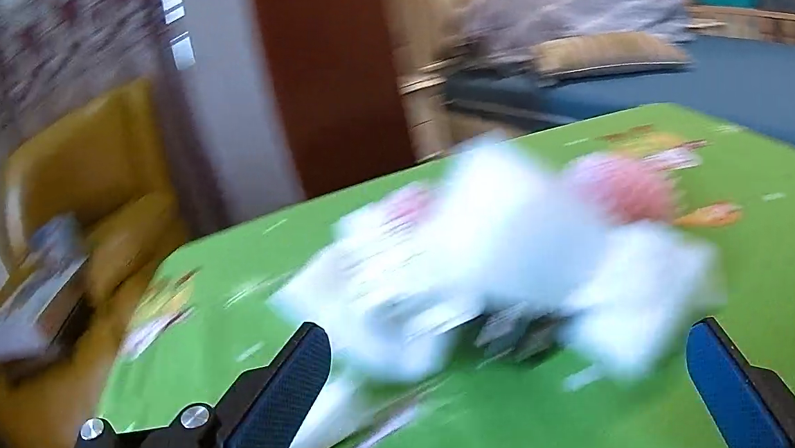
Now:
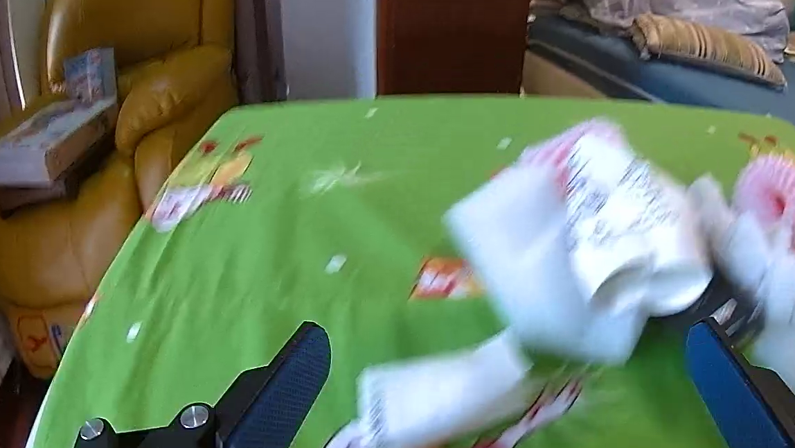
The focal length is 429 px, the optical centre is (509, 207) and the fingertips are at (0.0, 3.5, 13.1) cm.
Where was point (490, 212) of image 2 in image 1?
[305, 286]
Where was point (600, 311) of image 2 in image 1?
[401, 339]
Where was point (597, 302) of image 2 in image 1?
[392, 336]
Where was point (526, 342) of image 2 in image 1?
[366, 376]
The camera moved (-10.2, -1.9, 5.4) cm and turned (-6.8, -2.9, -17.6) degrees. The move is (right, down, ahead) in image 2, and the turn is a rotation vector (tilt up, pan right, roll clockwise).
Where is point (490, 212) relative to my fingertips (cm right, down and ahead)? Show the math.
Same point in image 1: (305, 286)
Lens distortion: too large to triangulate
Depth ≈ 17.9 cm
Right of the camera = (x - centre x) × depth / focal length = (490 - 509) × 17.9 / 429 = -0.8 cm
Down from the camera = (y - centre y) × depth / focal length = (212 - 207) × 17.9 / 429 = 0.2 cm
Offset = (right, down, depth) - fingertips = (-0.8, 0.2, 17.9) - (0.0, 3.5, 13.1) = (-0.8, -3.3, 4.8) cm
Is that point where the fingertips would close? no
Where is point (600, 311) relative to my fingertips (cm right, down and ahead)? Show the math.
Same point in image 1: (401, 339)
Lens distortion: small
Corrected for the turn = (401, 339) rotated by (6.8, 2.9, 17.6) degrees = (400, 251)
Parallax in x = 400 - 600 = -200 px
Pixels from centre = 400 - 509 = -109 px
Depth = (focal length × move right - pixels from centre × move ahead) / parallax = (429 × (-10.2) - (-109) × 5.4) / (-200) = (-4375.8 - (-588.6)) / (-200) = -3787.2 / (-200) = 18.9 cm
Right of the camera ≈ 4.2 cm
Down from the camera ≈ 4.7 cm
Offset = (right, down, depth) - fingertips = (4.2, 4.7, 18.9) - (0.0, 3.5, 13.1) = (4.2, 1.2, 5.8) cm
Is that point where the fingertips would close? no
